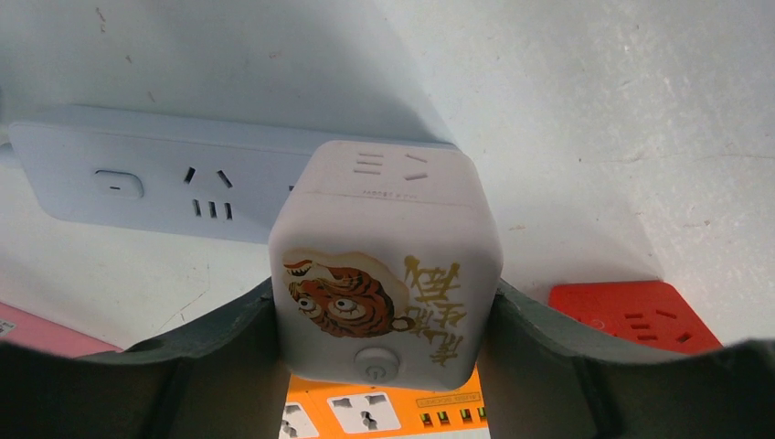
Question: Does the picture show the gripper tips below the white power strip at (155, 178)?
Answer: Yes

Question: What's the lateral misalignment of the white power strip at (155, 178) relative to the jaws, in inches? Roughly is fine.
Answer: Left 3 inches

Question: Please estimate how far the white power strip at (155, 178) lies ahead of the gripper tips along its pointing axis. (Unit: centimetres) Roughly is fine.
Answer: About 3 centimetres

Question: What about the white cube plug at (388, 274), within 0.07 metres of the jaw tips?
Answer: Yes

